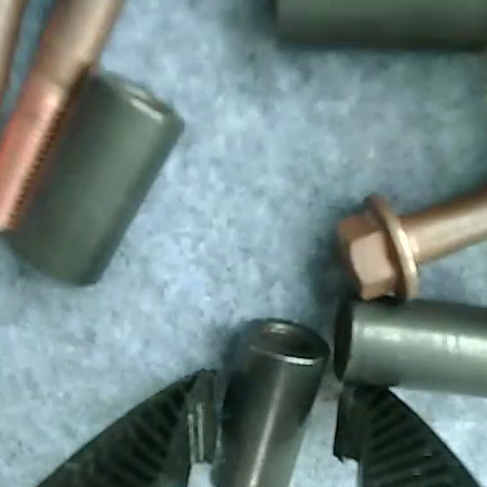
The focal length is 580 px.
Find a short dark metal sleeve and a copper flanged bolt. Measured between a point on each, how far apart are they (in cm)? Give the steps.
Short dark metal sleeve: at (271, 412), depth ≈ 10.9 cm
Copper flanged bolt: at (477, 219), depth ≈ 10.3 cm
Offset in the image plane ≈ 5.1 cm
Depth offset = 10.9 − 10.3 = 0.6 cm
Total distance = √(offset in the image plane² + depth offset²) = √(5.1² + 0.6²) = 5.1 cm
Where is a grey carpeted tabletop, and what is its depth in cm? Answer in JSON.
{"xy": [220, 264], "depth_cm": 11.6}
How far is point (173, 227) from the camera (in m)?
0.114
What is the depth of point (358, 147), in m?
0.109
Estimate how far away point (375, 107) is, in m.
0.106
